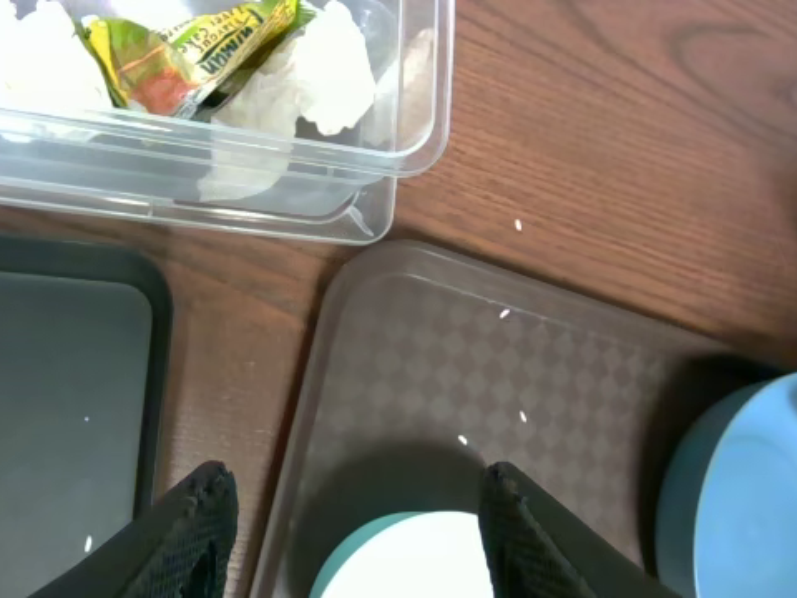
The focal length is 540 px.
Give me the depth of the bowl located at <769, 507>.
13.6 inches
The brown tray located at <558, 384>, relative to the gripper: left side or right side?
Right
How far past the fingertips, in the pointing direction, is the brown tray?
7.4 inches
